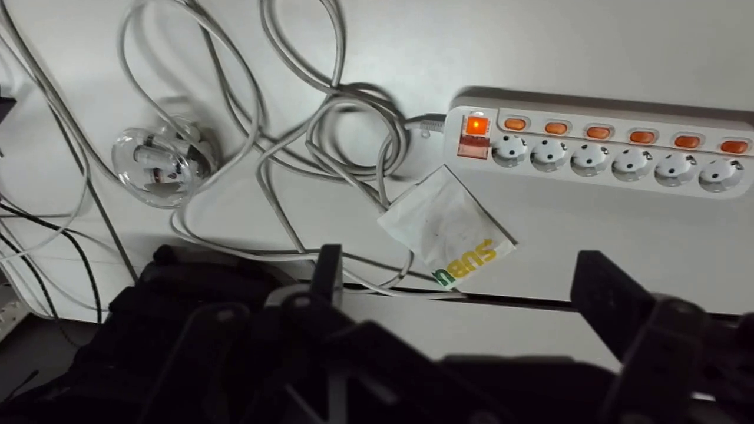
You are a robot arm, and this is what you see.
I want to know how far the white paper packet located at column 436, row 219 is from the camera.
23.2 in
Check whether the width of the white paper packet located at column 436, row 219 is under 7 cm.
nope
